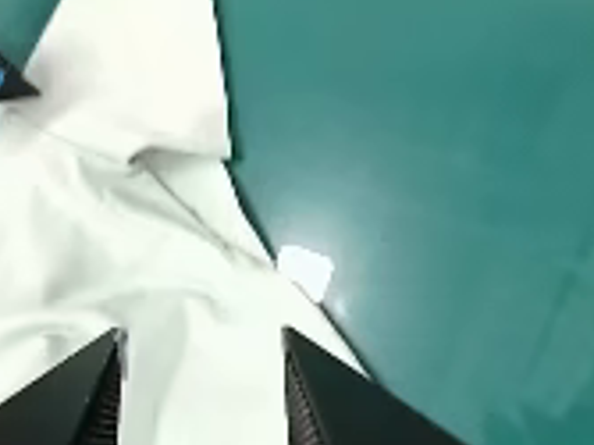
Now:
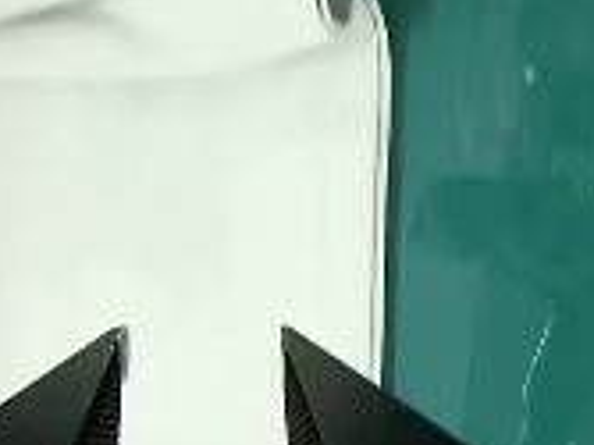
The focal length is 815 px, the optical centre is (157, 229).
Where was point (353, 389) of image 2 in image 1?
on the gripper
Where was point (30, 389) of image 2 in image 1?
on the gripper
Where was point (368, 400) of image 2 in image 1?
on the gripper
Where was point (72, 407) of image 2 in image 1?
on the gripper
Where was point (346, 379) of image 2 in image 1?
on the gripper
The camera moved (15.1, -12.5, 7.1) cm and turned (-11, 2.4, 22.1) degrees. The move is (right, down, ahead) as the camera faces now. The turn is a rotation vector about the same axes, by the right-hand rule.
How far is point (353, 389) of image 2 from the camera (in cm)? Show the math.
In image 1: it moves with the camera, so can't triangulate
Estimated depth ≈ 13.8 cm
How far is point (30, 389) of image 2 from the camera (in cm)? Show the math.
In image 1: it moves with the camera, so can't triangulate
Estimated depth ≈ 13.2 cm
